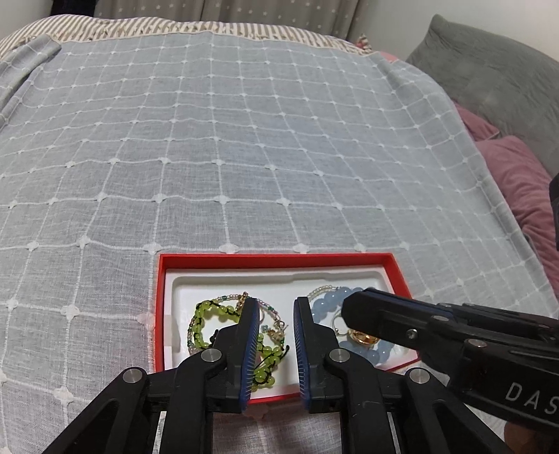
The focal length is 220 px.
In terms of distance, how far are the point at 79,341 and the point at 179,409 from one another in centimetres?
15.3

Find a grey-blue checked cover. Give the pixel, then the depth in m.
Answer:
[245,157], 0.343 m

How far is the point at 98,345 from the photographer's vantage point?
141mm

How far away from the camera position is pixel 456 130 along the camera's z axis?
1.597ft

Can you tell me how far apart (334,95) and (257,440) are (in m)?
0.66

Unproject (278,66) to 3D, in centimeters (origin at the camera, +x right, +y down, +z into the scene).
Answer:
(-0.4, -42.9, 55.5)

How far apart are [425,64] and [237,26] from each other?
1033 millimetres

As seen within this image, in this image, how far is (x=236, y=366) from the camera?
0.08 m

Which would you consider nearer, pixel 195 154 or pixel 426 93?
pixel 195 154

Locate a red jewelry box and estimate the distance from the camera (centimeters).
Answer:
(273, 260), 17.1 centimeters

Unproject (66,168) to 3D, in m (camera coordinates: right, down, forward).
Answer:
(-0.287, -0.088, 0.247)

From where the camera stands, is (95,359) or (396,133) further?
(396,133)

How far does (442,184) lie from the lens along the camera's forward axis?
1.481 feet

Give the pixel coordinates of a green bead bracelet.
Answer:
(201,320)

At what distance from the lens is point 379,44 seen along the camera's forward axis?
1395 mm

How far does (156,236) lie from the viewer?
0.22 metres

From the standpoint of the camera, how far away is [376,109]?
57.1cm

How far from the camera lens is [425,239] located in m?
0.32

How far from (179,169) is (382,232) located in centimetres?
26.6

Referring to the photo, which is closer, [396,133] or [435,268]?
[435,268]
